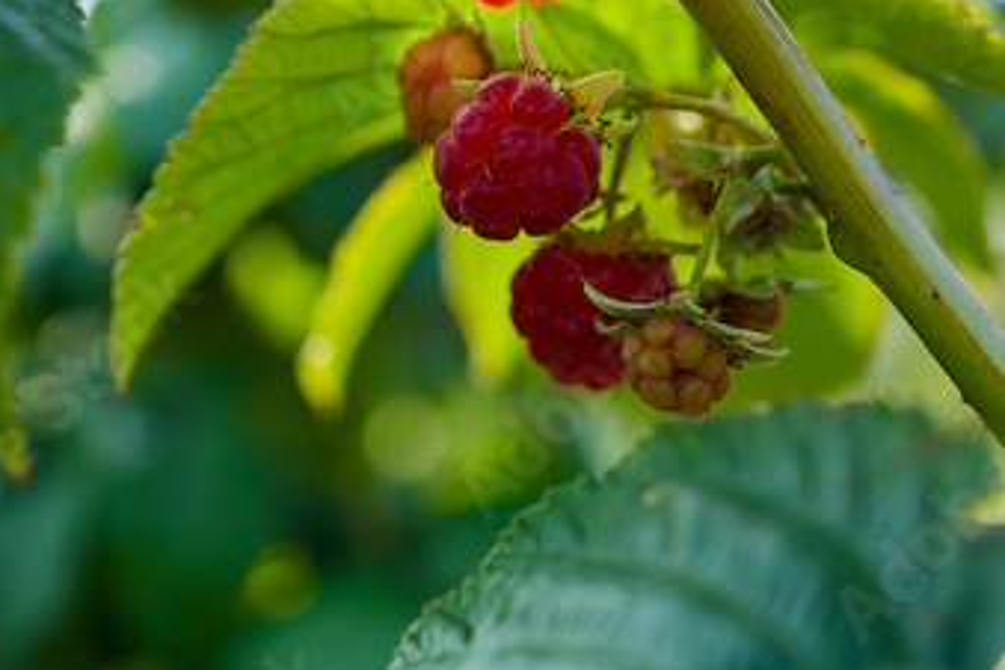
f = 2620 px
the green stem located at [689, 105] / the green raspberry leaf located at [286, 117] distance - 7 cm.
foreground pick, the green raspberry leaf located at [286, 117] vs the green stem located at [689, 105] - The green stem.
